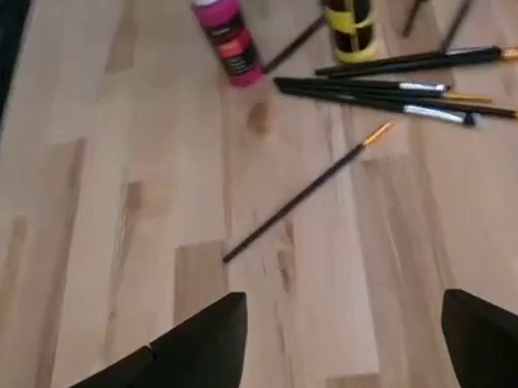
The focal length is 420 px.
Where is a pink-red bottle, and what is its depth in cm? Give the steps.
Pixel: (232, 44)
Endpoints: (213, 46), (246, 29)
Apparent size = sqrt((246 - 213)^2 + (46 - 29)^2) = 37 px
Real size ≈ 2.8 cm
Distance = focal length * real size / apparent size = 420 * 2.8 / 37 = 31.8 cm
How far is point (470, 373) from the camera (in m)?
0.09
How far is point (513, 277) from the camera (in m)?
0.25
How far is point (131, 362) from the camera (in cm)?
6.8
